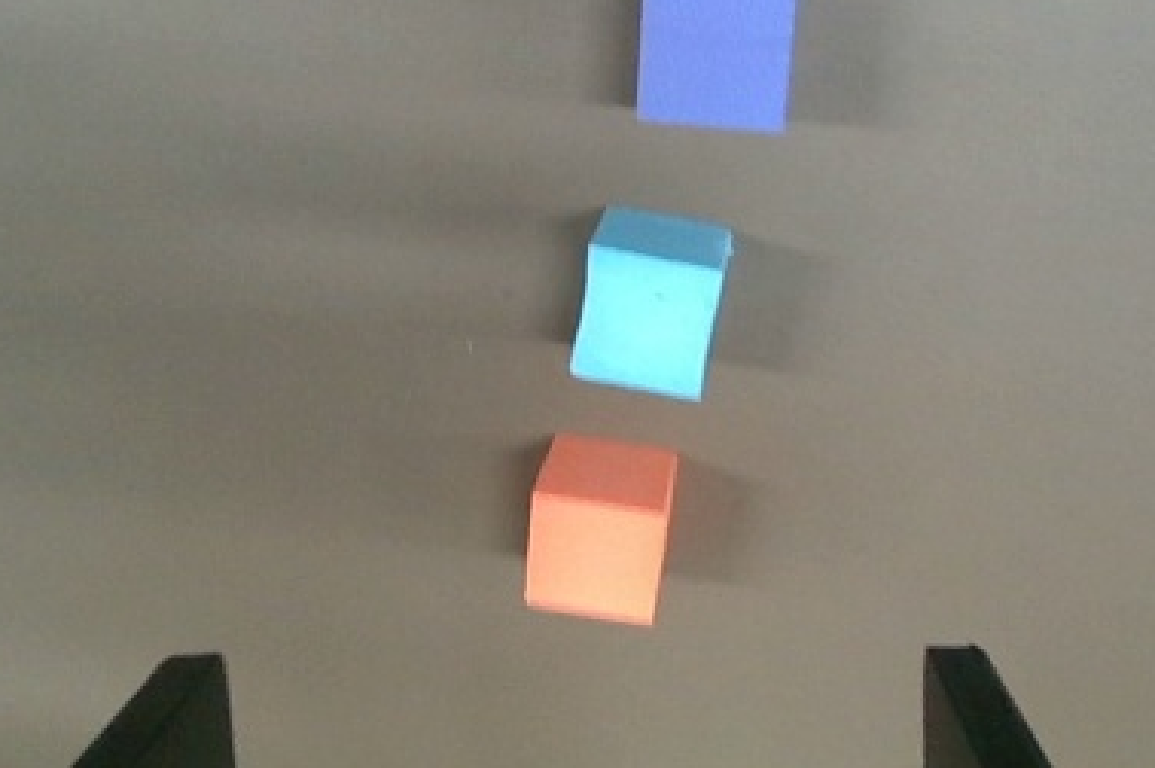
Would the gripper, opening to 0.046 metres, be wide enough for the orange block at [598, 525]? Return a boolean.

false

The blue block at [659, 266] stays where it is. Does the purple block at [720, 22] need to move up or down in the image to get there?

down

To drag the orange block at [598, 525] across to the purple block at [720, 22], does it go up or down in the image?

up

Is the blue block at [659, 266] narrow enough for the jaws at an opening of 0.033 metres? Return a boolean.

false

